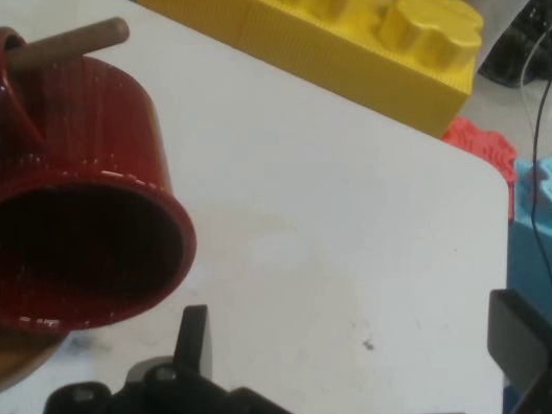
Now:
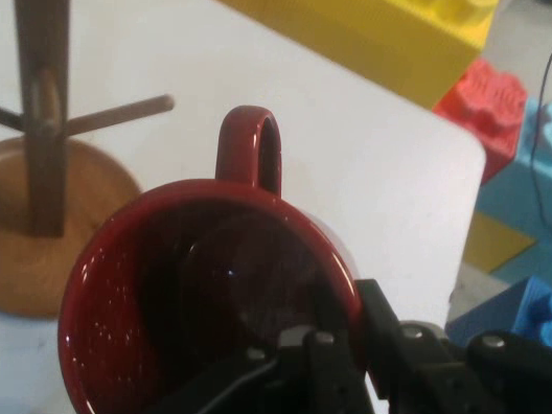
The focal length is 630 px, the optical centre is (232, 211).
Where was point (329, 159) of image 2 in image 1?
[325, 187]
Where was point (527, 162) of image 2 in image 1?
[528, 223]
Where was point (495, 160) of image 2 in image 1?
hidden
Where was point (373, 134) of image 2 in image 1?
[374, 160]
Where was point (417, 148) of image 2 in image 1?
[428, 177]
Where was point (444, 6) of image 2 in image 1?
[424, 51]
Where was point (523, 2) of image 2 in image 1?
[484, 83]
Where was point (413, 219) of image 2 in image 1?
[438, 256]
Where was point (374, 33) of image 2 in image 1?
[350, 86]
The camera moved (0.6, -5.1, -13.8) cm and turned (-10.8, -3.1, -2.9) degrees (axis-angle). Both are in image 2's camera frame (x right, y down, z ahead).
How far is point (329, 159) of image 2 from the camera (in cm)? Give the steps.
Match in image 1: (325, 187)
Lens distortion: small
Without the rotation = (325, 187) rotated by (10.8, 3.1, 2.9) degrees = (367, 71)
Parallax in y = 71 - 159 = -88 px
Pixels from centre = 71 - 211 = -140 px
Depth = (focal length * move down - pixels from centre * move ahead) / parallax = (630 * (-5.1) - (-140) * (-13.8)) / (-88) = (-3213 - 1932) / (-88) = -5145 / (-88) = 58.5 cm
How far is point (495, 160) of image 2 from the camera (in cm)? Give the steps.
Match in image 1: hidden, so can't triangulate
Depth by eye ~ 102.1 cm
